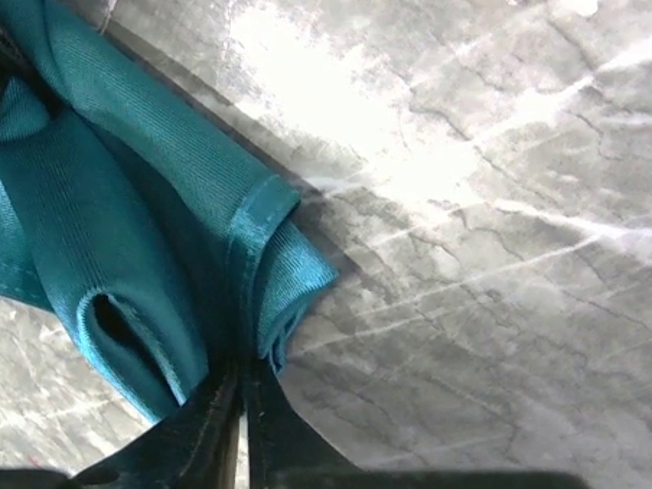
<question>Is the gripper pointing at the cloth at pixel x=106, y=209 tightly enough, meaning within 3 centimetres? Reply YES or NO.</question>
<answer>NO</answer>
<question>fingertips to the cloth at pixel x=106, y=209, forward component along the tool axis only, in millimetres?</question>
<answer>7 millimetres forward.</answer>
